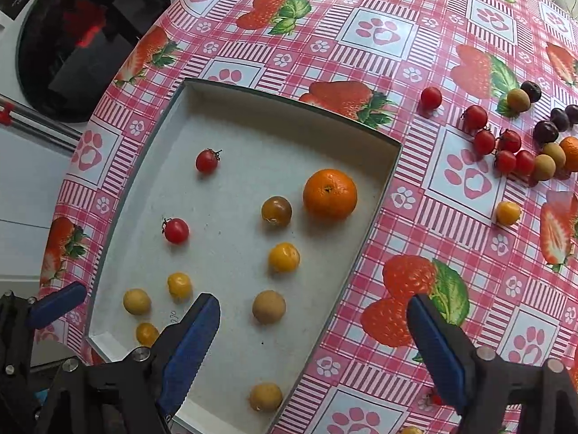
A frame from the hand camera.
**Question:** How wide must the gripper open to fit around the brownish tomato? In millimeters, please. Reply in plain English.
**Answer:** I'd estimate 24 millimeters.

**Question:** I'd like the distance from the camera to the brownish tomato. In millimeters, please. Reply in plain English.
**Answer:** About 202 millimeters.

